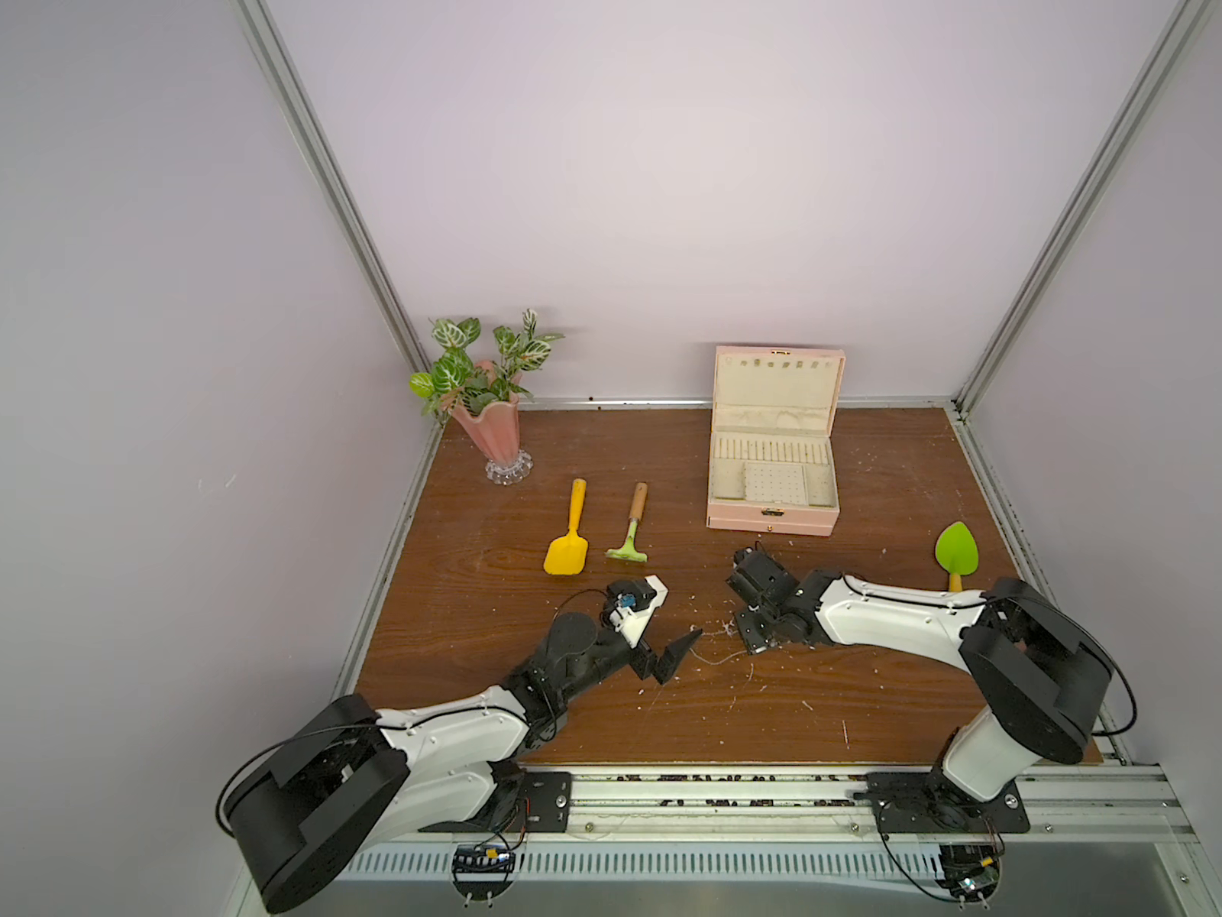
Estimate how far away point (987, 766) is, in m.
0.579
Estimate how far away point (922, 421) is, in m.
1.216
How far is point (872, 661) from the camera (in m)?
0.872
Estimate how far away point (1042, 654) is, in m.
0.486
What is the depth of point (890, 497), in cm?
108.0
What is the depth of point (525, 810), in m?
0.743
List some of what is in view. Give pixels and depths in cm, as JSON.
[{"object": "pink jewelry box", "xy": [774, 462], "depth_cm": 104.9}, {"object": "plant in pink vase", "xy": [486, 396], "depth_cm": 96.6}]
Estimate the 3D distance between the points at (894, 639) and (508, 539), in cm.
70.5
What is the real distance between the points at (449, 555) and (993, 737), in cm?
86.0
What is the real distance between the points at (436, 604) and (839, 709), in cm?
67.9
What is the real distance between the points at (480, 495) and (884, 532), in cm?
77.9
